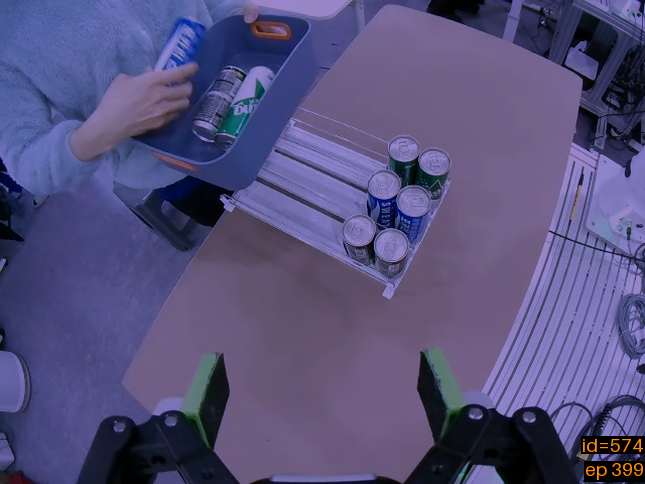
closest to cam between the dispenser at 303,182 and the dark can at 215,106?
dark can
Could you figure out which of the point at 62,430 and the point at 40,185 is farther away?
point at 62,430
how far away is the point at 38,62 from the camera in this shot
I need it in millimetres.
380
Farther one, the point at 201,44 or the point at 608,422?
point at 608,422
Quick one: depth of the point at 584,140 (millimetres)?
1633
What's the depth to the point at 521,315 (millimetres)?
689
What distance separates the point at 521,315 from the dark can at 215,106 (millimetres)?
706
